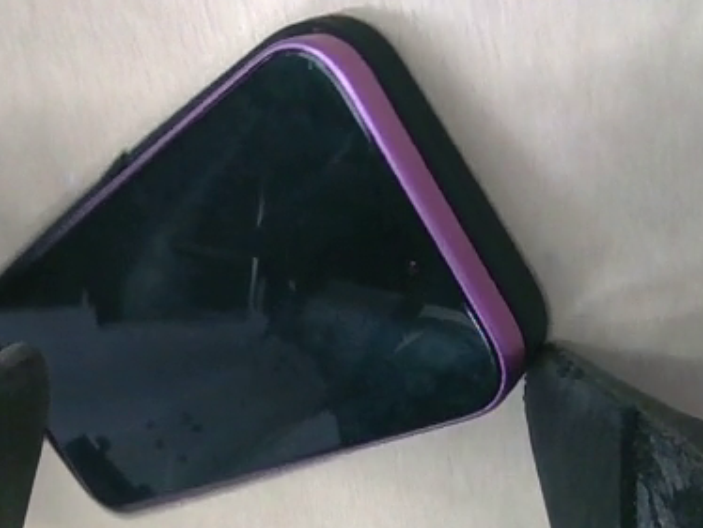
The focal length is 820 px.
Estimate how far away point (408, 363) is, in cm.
14.8
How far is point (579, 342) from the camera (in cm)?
14.5
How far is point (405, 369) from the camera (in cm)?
14.9
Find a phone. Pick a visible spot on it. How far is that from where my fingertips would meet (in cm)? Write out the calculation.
Where the fingertips would meet: at (284, 361), depth ≈ 15.0 cm
Phone: at (275, 301), depth ≈ 16.0 cm
Ahead = object depth − fingertip depth = 16.0 − 15.0 = 1.0 cm
Right of the fingertips ≈ -0.2 cm
Down from the fingertips ≈ -1.1 cm
Distance = √(ahead² + right² + down²) = √(1.0² + (-0.2)² + (-1.1)²) = 1.5 cm
